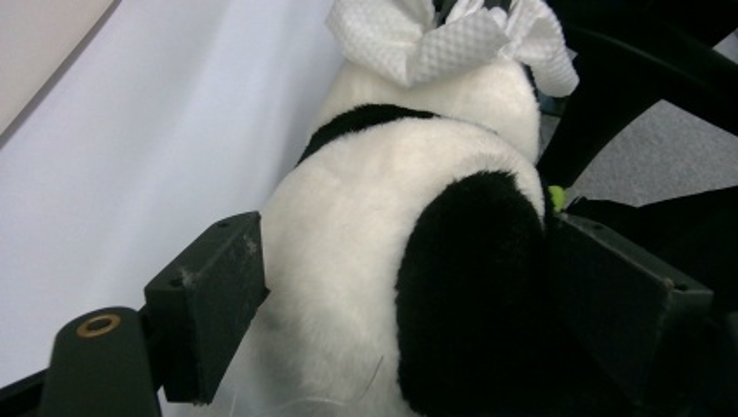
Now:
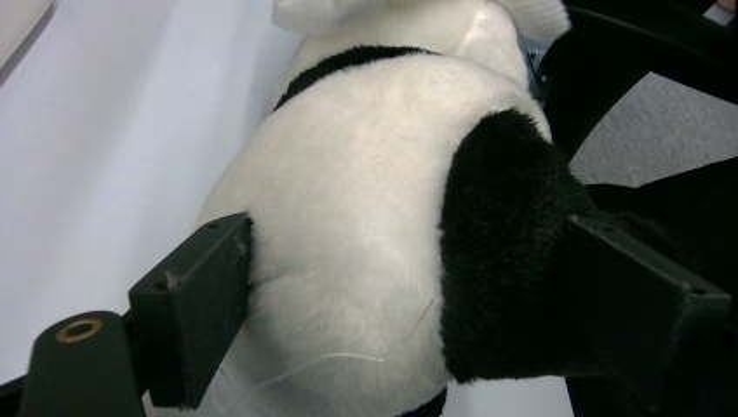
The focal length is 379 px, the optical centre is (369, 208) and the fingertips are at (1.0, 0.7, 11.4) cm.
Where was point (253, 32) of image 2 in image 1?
[301, 33]
